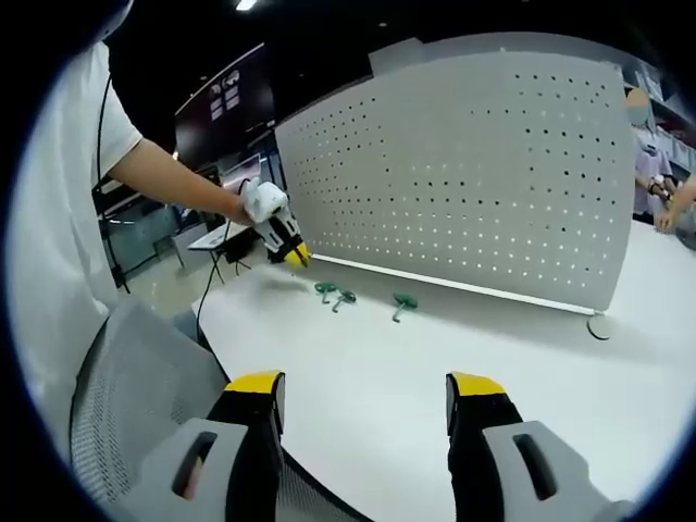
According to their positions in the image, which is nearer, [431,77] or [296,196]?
[431,77]

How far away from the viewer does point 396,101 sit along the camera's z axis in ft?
0.942

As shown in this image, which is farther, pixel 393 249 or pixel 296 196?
pixel 296 196

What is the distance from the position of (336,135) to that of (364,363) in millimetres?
397

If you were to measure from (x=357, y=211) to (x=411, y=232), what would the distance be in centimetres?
12.3

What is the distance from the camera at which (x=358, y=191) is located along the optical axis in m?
0.426

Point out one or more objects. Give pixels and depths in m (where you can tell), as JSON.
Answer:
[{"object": "pegboard", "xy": [468, 175], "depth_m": 0.282}, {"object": "grey mesh chair", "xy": [141, 401]}]

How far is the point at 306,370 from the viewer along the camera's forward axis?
0.908ft

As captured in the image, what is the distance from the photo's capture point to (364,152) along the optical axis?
373 millimetres

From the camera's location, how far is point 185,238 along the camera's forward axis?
10.681 ft

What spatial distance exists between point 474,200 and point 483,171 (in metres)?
0.046

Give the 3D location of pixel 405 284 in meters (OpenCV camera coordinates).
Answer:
(0.081, 0.031, 0.422)

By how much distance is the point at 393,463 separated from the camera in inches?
5.92

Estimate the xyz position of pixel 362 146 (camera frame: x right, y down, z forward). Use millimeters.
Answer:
(2, -216, 368)

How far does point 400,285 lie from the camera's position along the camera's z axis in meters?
0.422

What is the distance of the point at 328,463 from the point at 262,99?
874mm

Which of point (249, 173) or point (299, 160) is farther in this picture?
point (249, 173)

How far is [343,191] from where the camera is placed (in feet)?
1.477
